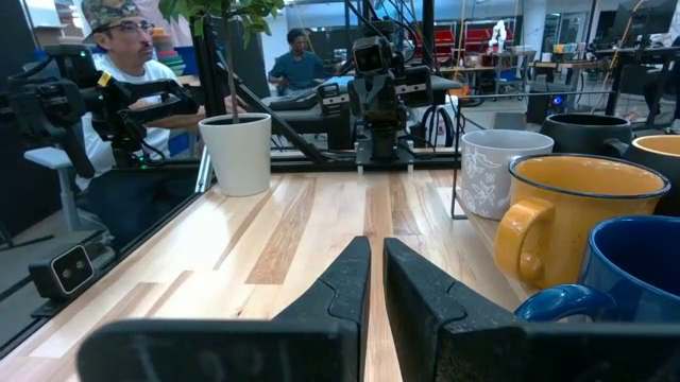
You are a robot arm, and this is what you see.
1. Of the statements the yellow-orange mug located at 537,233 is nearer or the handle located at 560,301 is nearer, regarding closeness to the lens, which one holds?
the handle is nearer
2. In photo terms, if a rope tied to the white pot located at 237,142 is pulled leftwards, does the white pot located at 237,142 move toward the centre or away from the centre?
away from the centre
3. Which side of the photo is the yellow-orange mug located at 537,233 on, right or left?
right
